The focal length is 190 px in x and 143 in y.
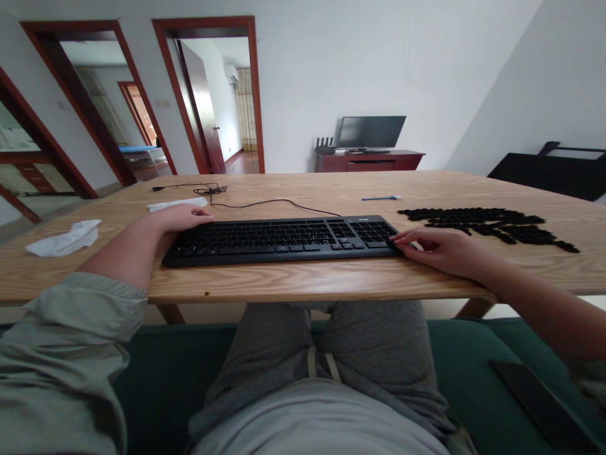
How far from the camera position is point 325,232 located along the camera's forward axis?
389mm

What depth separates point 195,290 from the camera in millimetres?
254

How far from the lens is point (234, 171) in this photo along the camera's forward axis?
4.428m

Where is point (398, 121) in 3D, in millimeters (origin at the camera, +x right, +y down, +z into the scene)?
(1016, -1517, 2262)

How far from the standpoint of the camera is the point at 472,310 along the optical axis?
78.7 cm

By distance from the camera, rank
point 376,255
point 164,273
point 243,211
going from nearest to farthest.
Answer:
point 164,273
point 376,255
point 243,211

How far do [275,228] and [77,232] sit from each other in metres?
0.419

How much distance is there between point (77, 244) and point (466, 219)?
813 millimetres

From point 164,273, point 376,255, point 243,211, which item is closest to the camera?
point 164,273

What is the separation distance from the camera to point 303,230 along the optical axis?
1.270 feet

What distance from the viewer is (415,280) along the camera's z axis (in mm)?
307

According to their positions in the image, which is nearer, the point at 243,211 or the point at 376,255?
the point at 376,255

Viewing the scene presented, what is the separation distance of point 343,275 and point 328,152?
241.6 centimetres

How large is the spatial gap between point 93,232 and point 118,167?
2.904m

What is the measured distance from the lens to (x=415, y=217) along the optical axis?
49.3cm

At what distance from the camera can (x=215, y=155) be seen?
109.07 inches

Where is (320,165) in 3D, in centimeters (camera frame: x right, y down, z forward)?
(19.0, -96.7, 232.4)

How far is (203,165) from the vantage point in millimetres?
2535

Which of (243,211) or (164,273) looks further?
(243,211)

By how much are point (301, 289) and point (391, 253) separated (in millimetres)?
178

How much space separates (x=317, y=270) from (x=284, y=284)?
62 mm

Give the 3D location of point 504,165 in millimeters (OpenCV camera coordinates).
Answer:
(1858, -773, 2107)
